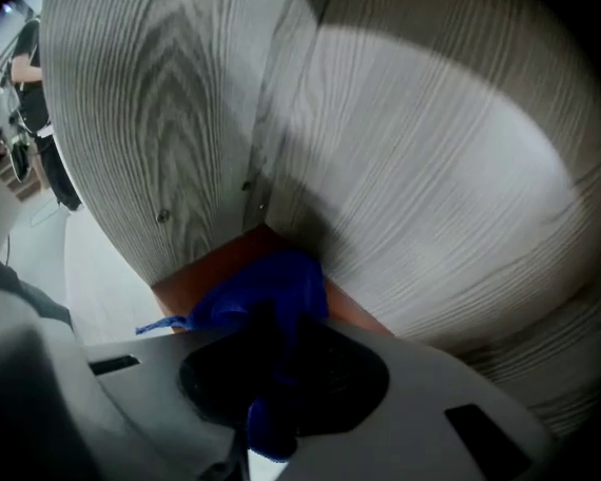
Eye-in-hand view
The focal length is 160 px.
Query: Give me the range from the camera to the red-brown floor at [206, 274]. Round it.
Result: The depth of the red-brown floor at [206, 274] is 0.12 metres.
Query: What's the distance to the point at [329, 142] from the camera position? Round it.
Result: The point at [329, 142] appears at a camera distance of 0.10 metres.
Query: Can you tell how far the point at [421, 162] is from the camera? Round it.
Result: The distance from the camera to the point at [421, 162] is 0.07 metres.
